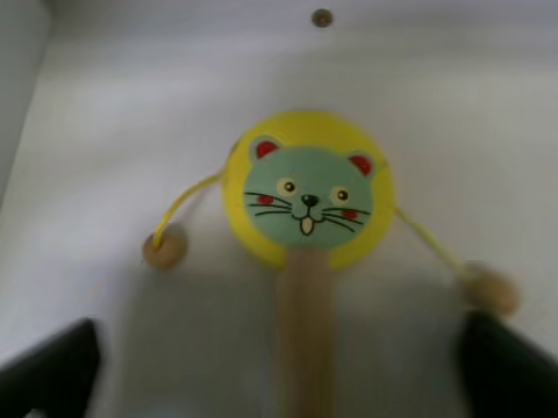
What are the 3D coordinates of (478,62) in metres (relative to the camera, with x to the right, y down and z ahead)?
(0.073, -0.054, 0.146)

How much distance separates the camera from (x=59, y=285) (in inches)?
4.79

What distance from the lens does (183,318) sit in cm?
11.8

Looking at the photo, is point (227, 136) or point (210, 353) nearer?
point (210, 353)

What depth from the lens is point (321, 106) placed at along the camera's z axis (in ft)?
0.464

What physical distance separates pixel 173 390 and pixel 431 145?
116 mm

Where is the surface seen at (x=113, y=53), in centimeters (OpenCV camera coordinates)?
(-6.8, -6.4, 15.1)

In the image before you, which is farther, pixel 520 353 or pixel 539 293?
pixel 539 293

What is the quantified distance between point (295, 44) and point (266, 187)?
0.215 ft

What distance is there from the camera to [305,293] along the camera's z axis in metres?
0.112

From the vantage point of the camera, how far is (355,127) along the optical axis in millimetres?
130

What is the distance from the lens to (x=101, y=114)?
0.142 meters

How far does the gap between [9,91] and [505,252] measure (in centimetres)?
18.0

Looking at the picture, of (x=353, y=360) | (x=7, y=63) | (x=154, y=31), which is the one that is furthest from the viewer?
(x=154, y=31)

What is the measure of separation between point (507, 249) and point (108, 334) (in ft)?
0.420

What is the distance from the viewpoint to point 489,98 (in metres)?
0.141

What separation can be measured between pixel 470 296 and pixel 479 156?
48 millimetres

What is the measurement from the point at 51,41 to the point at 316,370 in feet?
0.543

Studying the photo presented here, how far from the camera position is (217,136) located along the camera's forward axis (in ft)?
0.453

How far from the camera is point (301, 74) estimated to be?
0.478 ft

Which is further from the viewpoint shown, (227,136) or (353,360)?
(227,136)

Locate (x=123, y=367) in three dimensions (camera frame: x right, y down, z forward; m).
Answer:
(-0.048, 0.049, 0.113)

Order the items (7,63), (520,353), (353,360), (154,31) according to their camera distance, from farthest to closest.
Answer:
(154,31) → (7,63) → (353,360) → (520,353)
